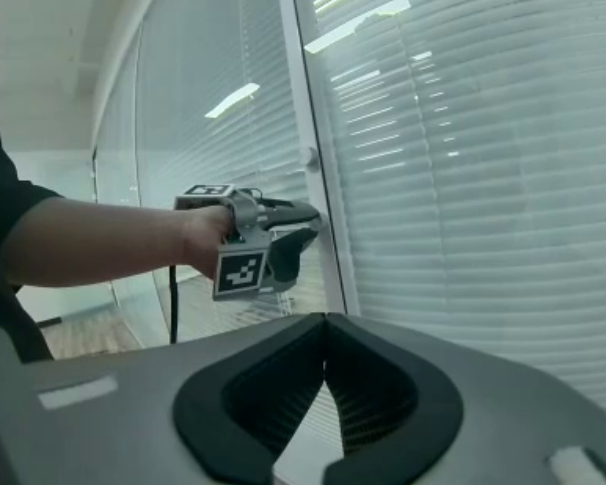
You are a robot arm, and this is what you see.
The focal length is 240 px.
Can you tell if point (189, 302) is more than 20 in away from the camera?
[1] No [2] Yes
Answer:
2
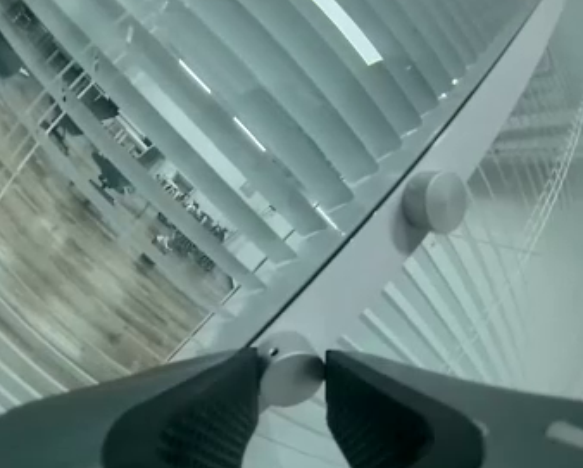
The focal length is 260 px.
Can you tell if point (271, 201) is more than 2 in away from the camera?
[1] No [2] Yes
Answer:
2
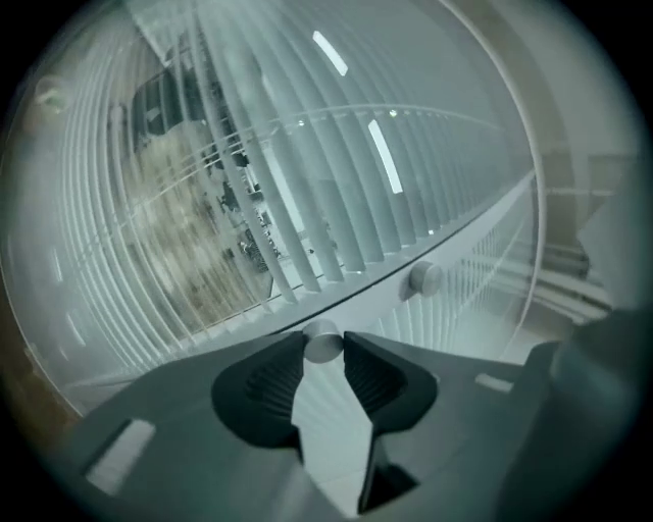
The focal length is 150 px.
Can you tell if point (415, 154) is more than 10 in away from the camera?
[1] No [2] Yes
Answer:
1
